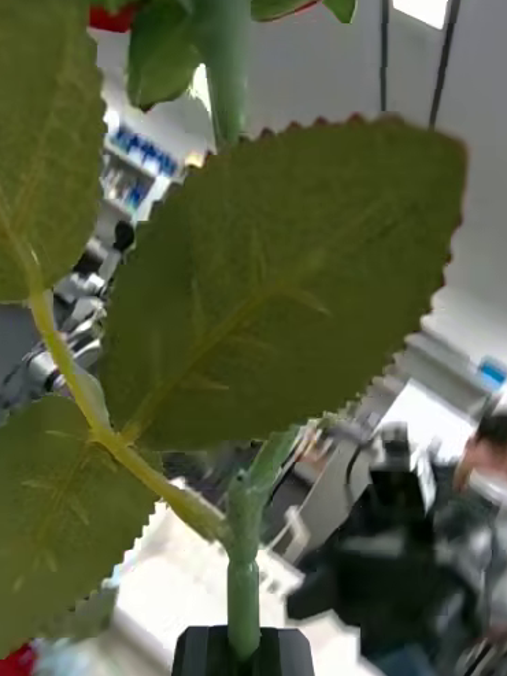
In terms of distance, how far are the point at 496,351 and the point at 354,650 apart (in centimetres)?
541.4

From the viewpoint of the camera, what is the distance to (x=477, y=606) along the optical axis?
1.121 feet

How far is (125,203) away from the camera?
21.749ft

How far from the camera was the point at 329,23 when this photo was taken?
333.4 cm

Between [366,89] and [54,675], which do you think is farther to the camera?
[366,89]

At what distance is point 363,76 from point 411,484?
3.752 m

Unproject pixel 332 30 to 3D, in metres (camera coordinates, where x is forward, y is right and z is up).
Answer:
(3.383, 0.478, 1.865)

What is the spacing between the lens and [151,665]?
0.616 metres

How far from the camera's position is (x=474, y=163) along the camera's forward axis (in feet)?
12.123

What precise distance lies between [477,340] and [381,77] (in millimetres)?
3097

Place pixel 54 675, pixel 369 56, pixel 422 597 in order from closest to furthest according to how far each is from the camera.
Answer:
pixel 422 597 < pixel 54 675 < pixel 369 56

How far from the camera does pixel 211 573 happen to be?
0.854 m

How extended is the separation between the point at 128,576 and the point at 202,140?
636.0 cm

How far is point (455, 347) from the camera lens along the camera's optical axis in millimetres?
5639

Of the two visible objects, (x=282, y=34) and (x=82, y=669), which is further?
(x=282, y=34)

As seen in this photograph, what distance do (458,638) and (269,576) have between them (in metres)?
0.545

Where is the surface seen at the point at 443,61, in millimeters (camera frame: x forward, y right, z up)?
(2935, 1003, 1462)

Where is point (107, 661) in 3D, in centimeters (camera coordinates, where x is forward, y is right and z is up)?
(58.0, -16.6, -36.8)

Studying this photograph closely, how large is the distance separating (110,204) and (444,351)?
13.975 feet

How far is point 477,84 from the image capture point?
2.975 m

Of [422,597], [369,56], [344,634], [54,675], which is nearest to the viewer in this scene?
[422,597]

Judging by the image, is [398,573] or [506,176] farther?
[506,176]

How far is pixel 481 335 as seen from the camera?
5597mm
